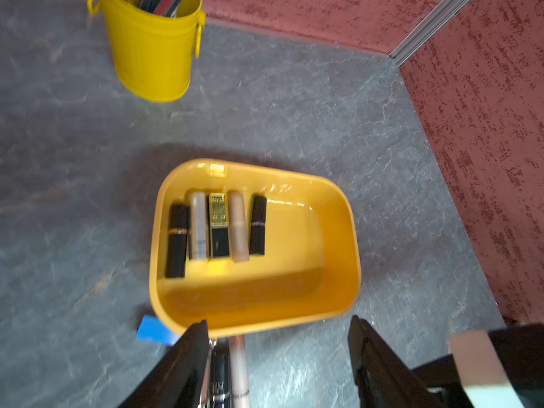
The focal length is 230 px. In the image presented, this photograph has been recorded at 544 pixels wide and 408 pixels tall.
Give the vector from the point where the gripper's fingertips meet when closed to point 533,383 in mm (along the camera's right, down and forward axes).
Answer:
(115, 26, 4)

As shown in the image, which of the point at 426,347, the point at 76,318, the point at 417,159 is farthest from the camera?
the point at 417,159

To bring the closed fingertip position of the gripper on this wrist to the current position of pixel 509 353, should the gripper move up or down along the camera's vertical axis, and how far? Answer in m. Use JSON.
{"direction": "down", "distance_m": 0.021}

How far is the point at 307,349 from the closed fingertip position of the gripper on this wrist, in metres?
0.257

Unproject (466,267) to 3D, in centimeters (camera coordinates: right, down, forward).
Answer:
(45.1, 13.7, 51.6)

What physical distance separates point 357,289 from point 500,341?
175 mm

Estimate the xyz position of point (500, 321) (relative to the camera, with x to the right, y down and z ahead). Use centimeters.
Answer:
(53.2, 25.6, 51.5)

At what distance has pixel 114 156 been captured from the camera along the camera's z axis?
27.8 cm

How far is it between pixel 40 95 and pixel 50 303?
0.212m

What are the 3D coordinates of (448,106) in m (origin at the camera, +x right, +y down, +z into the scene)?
(0.475, -0.245, 0.599)

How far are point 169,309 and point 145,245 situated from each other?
0.260 ft

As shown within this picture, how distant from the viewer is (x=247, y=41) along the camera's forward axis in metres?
0.419

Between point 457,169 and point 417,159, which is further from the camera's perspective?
point 457,169

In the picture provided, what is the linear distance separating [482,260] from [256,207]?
0.658 meters

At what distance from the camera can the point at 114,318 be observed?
9.38 inches

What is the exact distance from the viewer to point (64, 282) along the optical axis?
230 millimetres

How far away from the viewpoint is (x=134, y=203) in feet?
0.899

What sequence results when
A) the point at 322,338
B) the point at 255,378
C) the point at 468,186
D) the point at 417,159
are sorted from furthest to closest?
the point at 468,186 → the point at 417,159 → the point at 322,338 → the point at 255,378

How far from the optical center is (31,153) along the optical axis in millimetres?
247

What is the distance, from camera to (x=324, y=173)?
0.411 metres

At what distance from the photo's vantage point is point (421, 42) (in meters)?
0.619

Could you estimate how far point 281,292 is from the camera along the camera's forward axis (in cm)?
31.4

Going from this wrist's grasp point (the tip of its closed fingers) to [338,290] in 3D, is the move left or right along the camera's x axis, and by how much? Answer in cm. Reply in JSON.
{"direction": "right", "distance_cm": 8.8}

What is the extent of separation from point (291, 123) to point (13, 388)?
431 millimetres

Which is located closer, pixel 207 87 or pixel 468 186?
pixel 207 87

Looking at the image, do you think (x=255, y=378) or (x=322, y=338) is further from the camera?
(x=322, y=338)

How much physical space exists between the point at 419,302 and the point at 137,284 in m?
0.464
